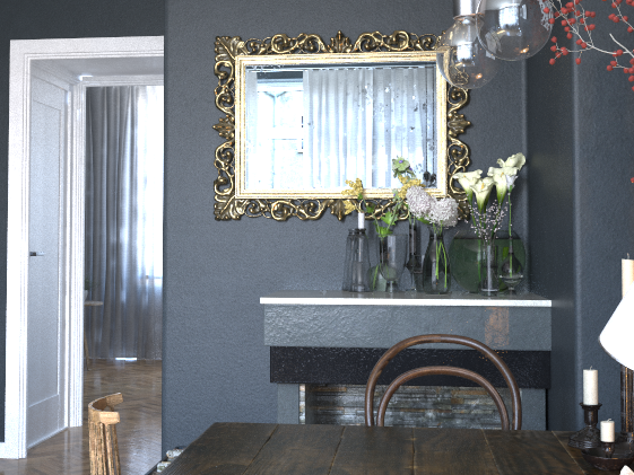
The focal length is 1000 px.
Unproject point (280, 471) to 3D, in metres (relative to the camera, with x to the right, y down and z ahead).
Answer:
(-0.07, 0.45, 1.94)

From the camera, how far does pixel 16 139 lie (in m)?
5.38

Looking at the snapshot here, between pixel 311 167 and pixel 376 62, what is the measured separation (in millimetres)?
506

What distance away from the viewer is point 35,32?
5.42m

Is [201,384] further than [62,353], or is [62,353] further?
[62,353]

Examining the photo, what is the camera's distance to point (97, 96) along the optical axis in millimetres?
10039

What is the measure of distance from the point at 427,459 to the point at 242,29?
254 cm

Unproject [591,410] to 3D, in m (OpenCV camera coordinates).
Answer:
(0.59, 0.37, 2.20)

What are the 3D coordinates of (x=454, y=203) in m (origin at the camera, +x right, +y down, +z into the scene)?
(0.54, -0.13, 3.93)

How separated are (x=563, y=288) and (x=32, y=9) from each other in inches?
139

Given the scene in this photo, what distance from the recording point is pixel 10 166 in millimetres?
5385

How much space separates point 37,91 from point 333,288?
2.57 meters

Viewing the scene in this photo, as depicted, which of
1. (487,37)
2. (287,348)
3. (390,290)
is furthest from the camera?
(390,290)

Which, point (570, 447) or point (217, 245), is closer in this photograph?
point (570, 447)

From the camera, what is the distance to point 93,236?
10.0m

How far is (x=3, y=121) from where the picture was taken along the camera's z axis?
5.43m

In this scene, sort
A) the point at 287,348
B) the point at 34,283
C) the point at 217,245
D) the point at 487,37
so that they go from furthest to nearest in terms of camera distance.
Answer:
1. the point at 34,283
2. the point at 217,245
3. the point at 287,348
4. the point at 487,37

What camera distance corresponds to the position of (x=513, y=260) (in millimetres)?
3685

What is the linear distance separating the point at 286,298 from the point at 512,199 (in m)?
1.10

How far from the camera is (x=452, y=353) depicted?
3496 millimetres

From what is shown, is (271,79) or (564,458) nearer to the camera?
(564,458)

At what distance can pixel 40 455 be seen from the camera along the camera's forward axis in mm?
5463

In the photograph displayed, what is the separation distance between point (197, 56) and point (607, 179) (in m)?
1.92
